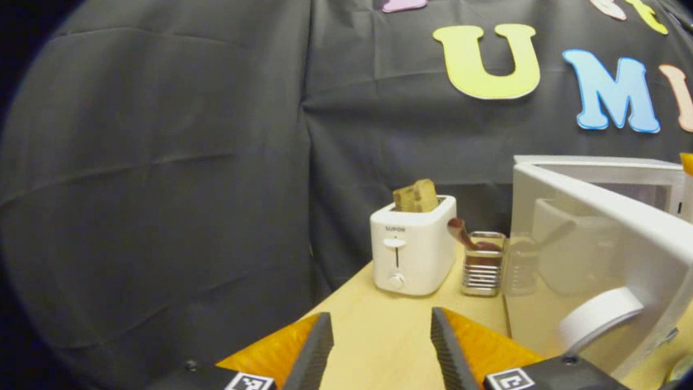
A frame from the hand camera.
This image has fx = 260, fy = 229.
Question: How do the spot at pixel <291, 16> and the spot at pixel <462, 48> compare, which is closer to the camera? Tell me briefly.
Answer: The spot at pixel <462, 48>, by the look of it.

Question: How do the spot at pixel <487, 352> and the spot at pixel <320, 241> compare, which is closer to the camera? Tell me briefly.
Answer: The spot at pixel <487, 352>, by the look of it.

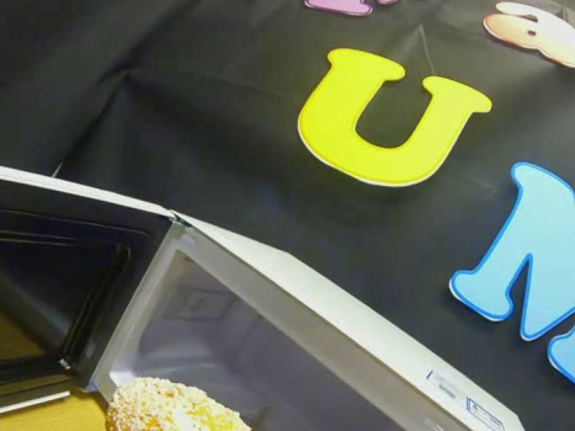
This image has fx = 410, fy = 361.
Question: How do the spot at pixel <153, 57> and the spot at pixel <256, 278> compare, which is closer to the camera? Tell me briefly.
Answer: The spot at pixel <256, 278>, by the look of it.

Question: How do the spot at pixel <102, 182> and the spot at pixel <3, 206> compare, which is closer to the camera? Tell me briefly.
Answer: The spot at pixel <3, 206>, by the look of it.

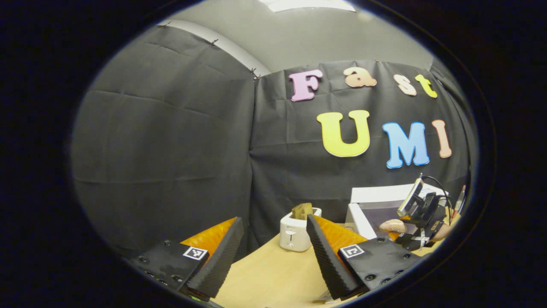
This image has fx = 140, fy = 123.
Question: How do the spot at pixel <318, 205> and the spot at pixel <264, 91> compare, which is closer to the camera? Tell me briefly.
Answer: The spot at pixel <318, 205>, by the look of it.

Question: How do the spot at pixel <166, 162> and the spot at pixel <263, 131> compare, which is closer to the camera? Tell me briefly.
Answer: The spot at pixel <166, 162>, by the look of it.

